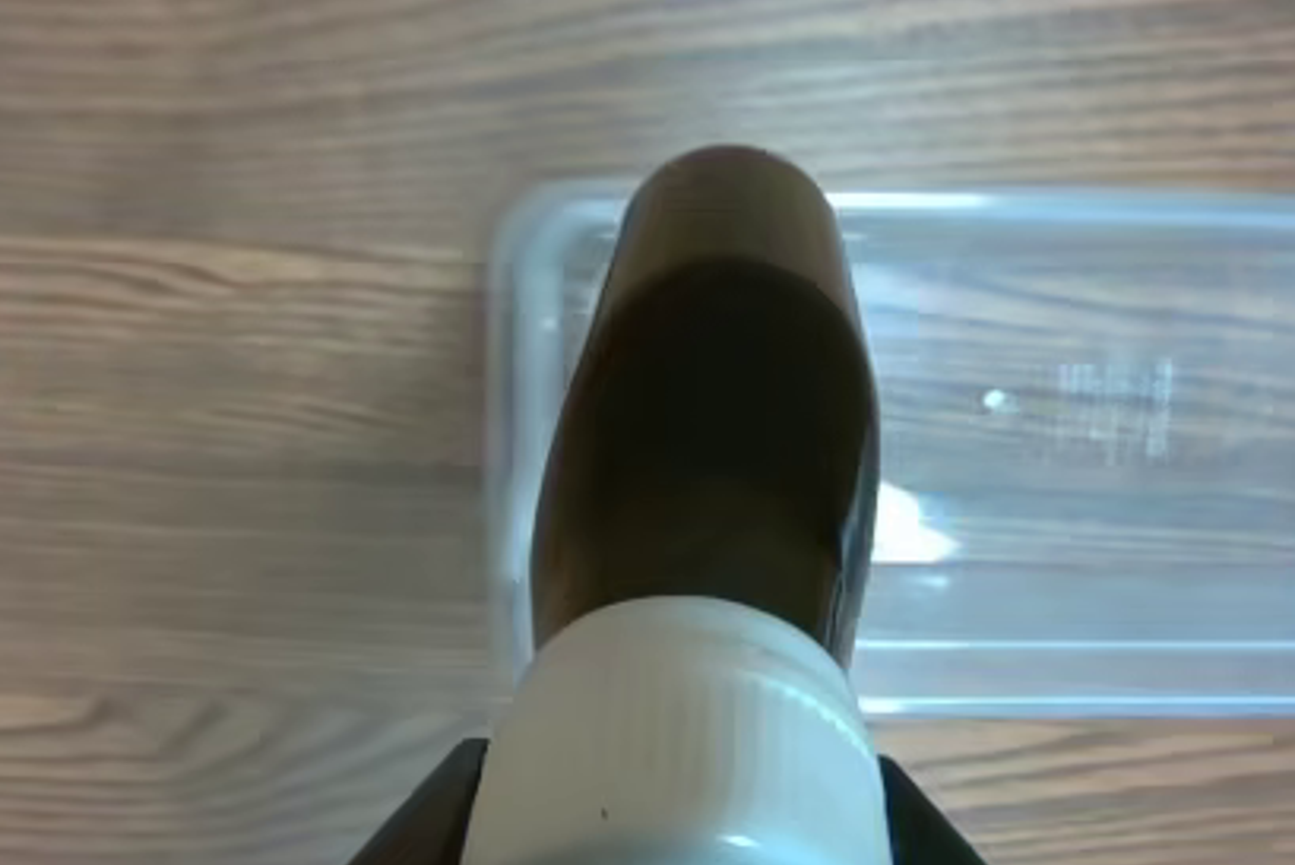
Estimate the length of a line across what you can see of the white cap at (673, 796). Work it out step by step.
Physical size ≈ 3.0 cm
Opposite edges: (476, 796), (881, 796)
Size in the image = 881 - 476 = 405 px
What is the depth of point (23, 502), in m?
0.348
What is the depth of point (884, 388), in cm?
35.3
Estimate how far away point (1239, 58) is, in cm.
33.9
